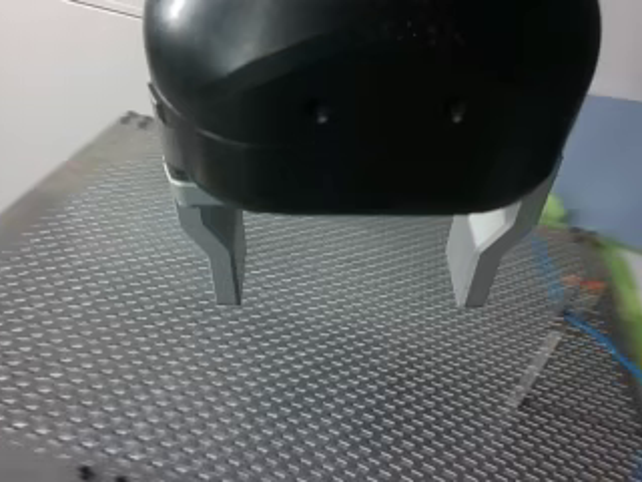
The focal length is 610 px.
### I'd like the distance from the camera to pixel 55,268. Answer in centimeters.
Its depth is about 66.7cm.

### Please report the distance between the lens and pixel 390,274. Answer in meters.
The depth is 0.801m.

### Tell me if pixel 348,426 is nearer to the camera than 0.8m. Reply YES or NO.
YES

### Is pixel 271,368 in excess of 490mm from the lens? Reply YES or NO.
YES

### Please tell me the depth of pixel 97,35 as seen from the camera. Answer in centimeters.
Depth: 151.5cm.

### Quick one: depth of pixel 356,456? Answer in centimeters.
Depth: 54.4cm.

